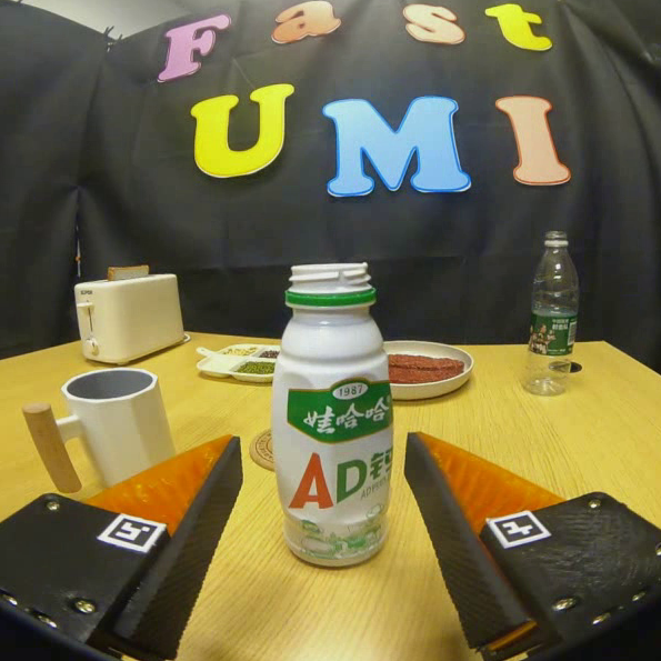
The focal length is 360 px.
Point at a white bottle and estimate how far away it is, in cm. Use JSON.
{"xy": [330, 370], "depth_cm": 14.1}
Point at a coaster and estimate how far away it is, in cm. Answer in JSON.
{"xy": [260, 448], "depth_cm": 30.4}
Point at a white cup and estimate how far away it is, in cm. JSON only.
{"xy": [118, 420], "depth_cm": 20.6}
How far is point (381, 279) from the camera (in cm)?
85.0
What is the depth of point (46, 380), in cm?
45.4
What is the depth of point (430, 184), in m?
0.795
